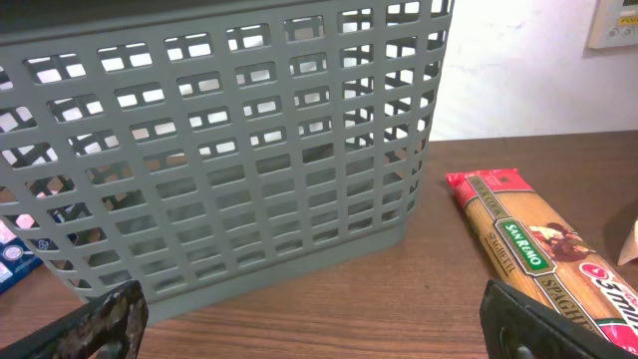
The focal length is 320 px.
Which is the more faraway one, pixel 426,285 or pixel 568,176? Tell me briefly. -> Looks like pixel 568,176.
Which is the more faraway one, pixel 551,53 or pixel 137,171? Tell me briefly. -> Looks like pixel 551,53.
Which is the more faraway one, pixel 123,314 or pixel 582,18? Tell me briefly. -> Looks like pixel 582,18.
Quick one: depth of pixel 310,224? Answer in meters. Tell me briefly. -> 0.30 m or so.
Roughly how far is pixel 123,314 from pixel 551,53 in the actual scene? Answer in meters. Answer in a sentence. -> The distance is about 0.64 m.
